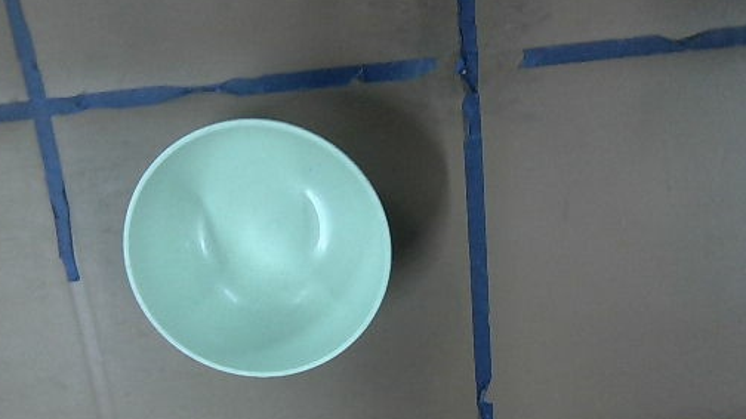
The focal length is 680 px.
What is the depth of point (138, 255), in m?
0.353
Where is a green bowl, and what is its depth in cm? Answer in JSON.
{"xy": [256, 231], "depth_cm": 39.3}
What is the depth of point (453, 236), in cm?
39.5
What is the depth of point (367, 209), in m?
0.352
